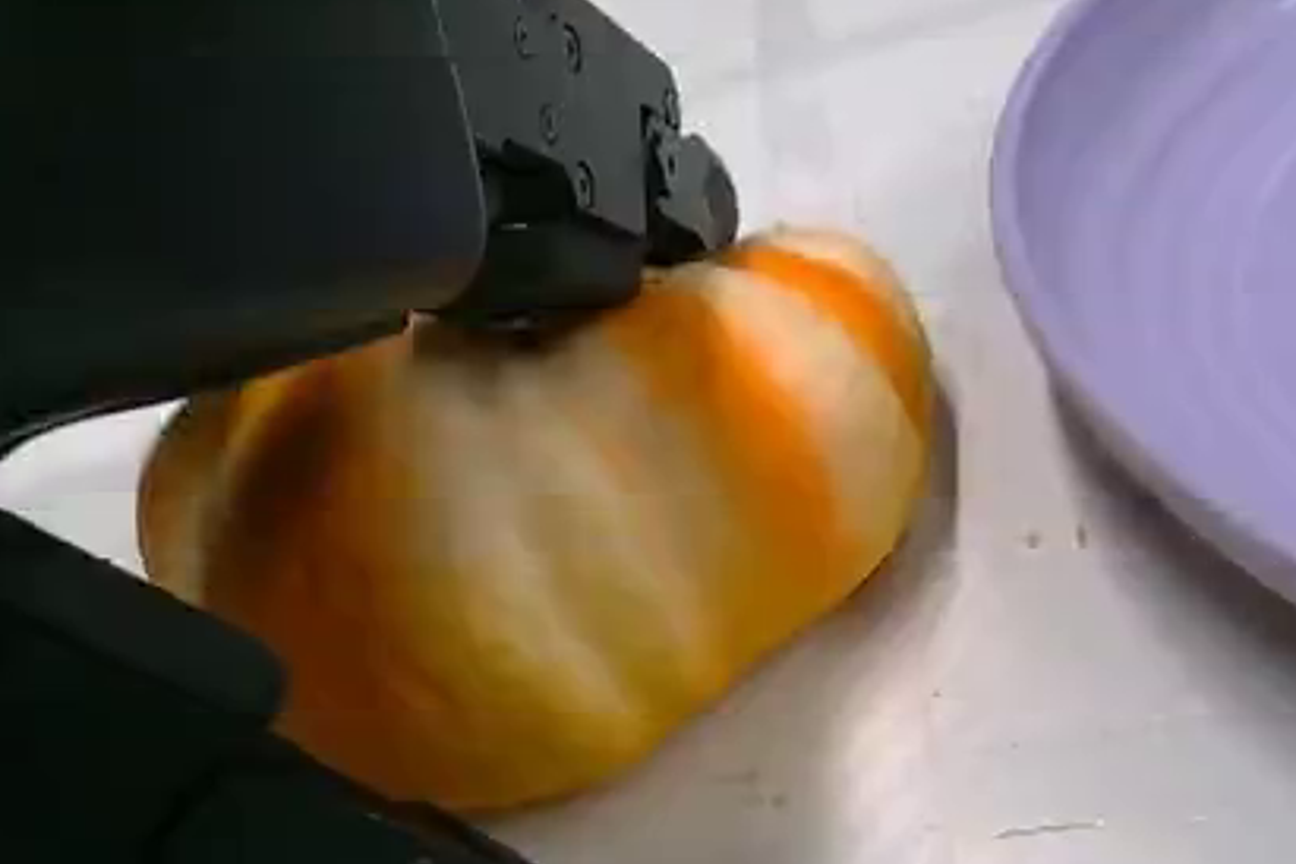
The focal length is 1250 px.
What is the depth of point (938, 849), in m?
0.13
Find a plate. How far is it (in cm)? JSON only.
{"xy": [1278, 266], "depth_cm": 16.1}
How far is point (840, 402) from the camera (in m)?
0.14
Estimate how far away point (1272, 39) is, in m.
0.18
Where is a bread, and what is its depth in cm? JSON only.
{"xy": [553, 534], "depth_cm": 13.6}
